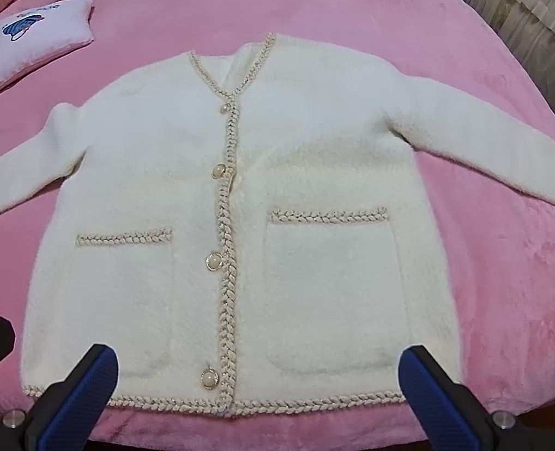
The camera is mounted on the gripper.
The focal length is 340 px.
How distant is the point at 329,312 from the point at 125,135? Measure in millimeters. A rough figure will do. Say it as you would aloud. Four hundred twenty-four millimetres.
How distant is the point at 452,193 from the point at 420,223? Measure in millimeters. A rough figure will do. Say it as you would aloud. Eighty-one millimetres.
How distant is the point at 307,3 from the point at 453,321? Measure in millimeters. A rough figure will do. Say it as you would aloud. Seven hundred sixty-five millimetres.
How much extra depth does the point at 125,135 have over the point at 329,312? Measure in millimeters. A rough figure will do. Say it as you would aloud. One hundred fifty-one millimetres.
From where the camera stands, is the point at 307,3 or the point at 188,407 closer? The point at 188,407.
